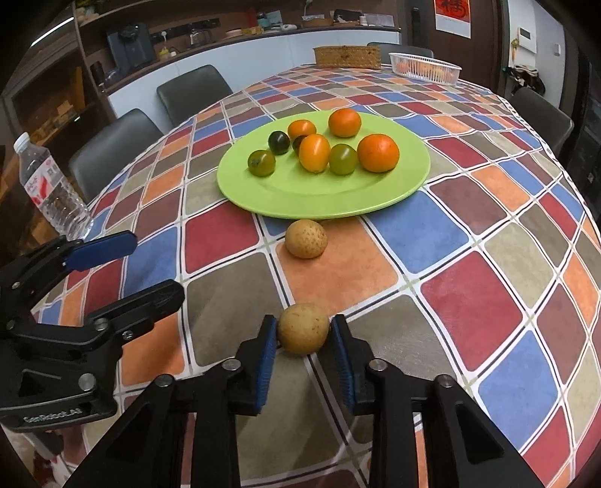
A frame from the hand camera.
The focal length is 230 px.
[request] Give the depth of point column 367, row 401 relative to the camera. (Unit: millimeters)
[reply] It's about 65 millimeters away.
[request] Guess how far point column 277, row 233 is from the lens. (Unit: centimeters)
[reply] Roughly 18.0 centimeters.
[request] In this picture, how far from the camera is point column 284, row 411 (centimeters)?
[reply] Roughly 10.6 centimeters.
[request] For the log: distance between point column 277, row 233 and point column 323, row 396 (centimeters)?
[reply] 12.2 centimeters or so.
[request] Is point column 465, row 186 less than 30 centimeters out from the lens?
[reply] Yes
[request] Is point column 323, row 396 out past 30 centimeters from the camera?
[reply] No
